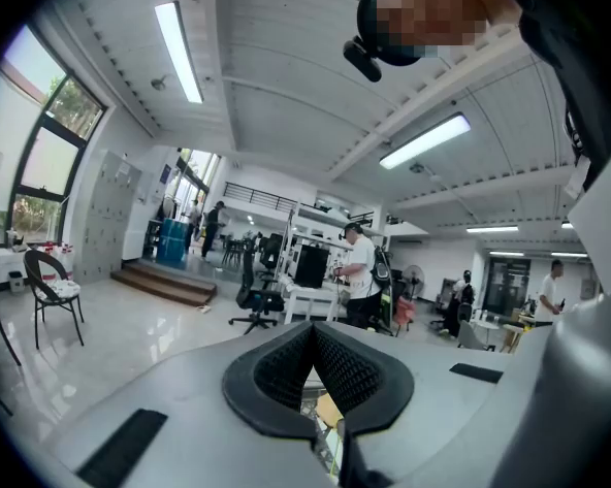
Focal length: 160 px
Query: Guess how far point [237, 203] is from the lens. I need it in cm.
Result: 471 centimeters or so.
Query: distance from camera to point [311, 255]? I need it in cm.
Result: Point [311, 255] sits about 172 centimeters away.
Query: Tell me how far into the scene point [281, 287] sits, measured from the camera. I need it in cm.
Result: I'd say 224 centimeters.
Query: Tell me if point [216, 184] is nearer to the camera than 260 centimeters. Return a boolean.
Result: false
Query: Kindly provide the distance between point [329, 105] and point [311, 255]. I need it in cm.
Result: I'd say 174 centimeters.
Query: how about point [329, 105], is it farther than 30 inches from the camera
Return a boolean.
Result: true
